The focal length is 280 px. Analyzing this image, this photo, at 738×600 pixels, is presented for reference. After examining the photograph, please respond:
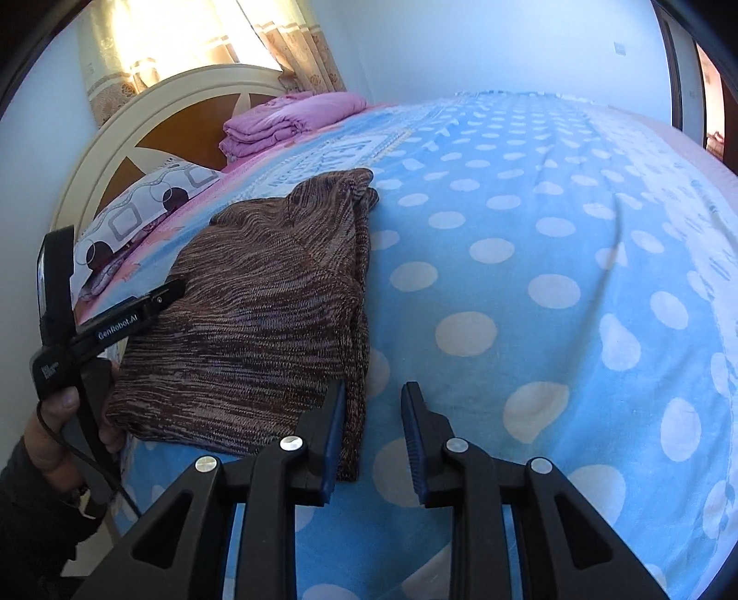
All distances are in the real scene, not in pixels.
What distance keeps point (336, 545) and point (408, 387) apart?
74 millimetres

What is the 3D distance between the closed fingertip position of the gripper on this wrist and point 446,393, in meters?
0.03

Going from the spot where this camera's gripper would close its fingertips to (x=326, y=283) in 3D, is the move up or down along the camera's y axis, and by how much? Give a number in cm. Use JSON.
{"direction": "up", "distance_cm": 5.3}

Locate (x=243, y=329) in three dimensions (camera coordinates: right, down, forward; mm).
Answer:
(-73, 8, 146)

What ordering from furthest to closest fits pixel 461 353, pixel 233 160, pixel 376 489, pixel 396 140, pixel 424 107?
pixel 233 160 → pixel 424 107 → pixel 396 140 → pixel 461 353 → pixel 376 489

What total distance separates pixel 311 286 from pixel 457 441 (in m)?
0.11

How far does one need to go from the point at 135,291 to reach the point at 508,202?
1.659 feet

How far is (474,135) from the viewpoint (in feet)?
1.28

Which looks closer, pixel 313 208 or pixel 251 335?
pixel 251 335

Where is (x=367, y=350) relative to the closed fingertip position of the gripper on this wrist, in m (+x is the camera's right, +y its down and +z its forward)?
(-0.004, -0.019, 0.016)

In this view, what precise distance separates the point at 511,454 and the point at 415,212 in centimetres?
21.0

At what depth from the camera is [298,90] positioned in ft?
3.60

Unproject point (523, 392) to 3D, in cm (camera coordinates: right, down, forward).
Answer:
(6.8, 3.5, 11.2)

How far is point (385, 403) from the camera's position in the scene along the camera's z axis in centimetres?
12.6

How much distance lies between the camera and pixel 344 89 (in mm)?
1411

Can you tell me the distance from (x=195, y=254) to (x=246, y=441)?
0.19m

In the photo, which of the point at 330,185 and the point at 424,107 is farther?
the point at 424,107

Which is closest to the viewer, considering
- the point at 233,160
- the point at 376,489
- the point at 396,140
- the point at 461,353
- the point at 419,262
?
the point at 376,489

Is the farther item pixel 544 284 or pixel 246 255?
pixel 246 255

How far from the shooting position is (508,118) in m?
0.45

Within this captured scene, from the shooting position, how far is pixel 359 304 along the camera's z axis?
144mm

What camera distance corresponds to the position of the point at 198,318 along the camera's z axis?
0.506 feet

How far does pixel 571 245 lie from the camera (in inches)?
6.41

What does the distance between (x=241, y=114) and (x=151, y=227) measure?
2.323 feet

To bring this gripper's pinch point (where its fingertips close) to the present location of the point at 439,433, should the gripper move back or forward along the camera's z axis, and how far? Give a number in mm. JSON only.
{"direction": "back", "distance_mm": 48}

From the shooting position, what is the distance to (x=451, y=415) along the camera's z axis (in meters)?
0.11

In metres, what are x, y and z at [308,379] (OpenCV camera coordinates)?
(-0.031, 0.030, 0.129)
